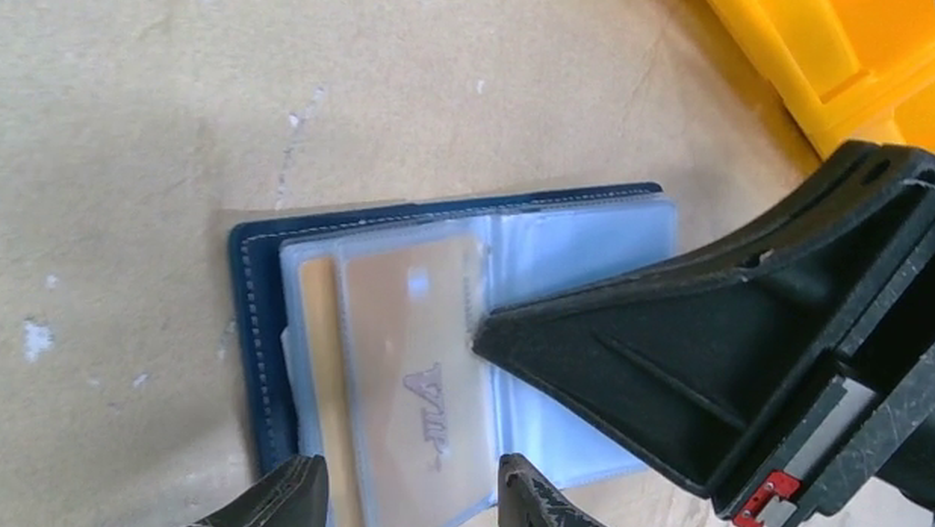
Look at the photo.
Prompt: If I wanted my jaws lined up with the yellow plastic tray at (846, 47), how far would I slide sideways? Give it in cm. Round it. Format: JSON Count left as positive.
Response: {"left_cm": -16}

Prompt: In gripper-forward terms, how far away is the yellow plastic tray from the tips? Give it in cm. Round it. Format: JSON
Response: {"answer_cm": 17}

